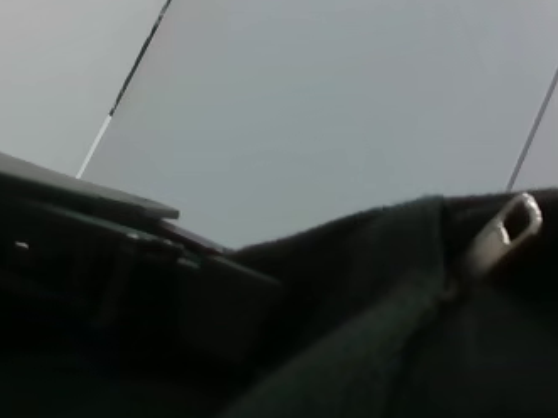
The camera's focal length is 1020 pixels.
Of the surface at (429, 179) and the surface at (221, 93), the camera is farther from the surface at (221, 93).
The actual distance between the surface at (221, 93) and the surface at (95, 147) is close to 13.5 cm.
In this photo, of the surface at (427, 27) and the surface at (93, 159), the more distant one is the surface at (93, 159).
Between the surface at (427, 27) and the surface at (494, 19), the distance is 5.2 cm.
